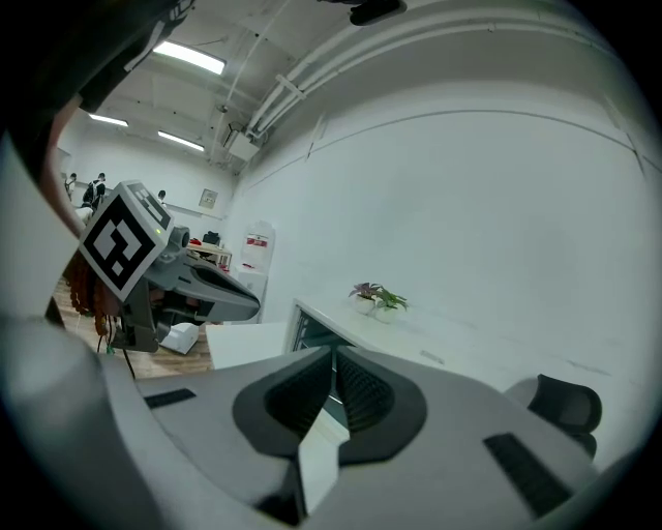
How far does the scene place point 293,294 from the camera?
1155 millimetres

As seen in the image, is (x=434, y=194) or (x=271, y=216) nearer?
(x=434, y=194)

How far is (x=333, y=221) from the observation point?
39.16 inches

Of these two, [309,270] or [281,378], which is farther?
[309,270]

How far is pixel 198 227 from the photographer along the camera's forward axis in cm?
380.0

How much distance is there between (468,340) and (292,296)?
1.090m

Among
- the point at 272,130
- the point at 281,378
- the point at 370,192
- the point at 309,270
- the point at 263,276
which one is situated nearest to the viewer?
the point at 281,378

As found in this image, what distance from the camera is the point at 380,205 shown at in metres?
0.781

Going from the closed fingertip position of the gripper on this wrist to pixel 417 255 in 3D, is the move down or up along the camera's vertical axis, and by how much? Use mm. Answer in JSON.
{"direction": "up", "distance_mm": 111}

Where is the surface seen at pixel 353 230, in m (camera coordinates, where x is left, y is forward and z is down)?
(-0.114, 0.876, -0.220)

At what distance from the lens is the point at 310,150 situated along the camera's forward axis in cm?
140.5

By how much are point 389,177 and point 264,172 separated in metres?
2.419

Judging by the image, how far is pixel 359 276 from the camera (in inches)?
31.44

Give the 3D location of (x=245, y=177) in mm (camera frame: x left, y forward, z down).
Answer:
(2203, 3274, -2286)

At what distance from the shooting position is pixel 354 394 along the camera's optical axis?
0.080m

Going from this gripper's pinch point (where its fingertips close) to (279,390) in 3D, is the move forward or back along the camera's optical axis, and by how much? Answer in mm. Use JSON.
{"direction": "back", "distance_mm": 48}

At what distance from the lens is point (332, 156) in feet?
3.737

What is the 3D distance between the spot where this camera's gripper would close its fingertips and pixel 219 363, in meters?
0.487

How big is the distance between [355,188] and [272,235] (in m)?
0.972

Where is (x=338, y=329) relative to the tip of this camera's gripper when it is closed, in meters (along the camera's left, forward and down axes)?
(-0.018, 0.202, 0.073)

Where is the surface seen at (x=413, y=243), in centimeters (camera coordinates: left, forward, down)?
(-35.4, 64.1, -11.0)

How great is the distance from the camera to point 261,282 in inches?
56.63

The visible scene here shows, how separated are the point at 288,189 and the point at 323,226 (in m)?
0.841

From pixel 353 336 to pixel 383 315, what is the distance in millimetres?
132

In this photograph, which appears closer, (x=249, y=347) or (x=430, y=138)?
(x=249, y=347)

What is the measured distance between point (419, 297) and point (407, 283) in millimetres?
81

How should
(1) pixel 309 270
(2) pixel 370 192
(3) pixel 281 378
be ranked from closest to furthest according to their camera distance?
1. (3) pixel 281 378
2. (2) pixel 370 192
3. (1) pixel 309 270
